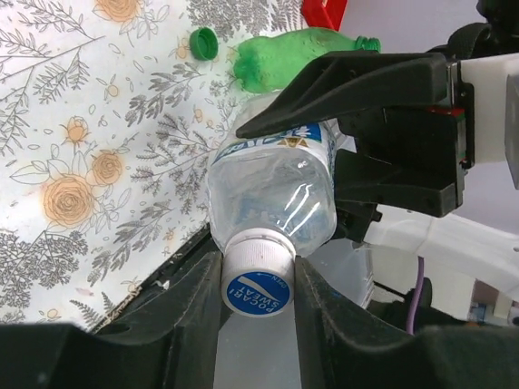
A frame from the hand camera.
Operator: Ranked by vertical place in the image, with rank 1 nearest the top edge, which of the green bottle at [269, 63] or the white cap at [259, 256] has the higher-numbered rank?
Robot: the white cap
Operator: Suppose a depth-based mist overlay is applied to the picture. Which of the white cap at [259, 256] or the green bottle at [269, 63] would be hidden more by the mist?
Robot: the green bottle
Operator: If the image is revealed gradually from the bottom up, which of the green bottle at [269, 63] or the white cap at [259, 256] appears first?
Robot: the white cap
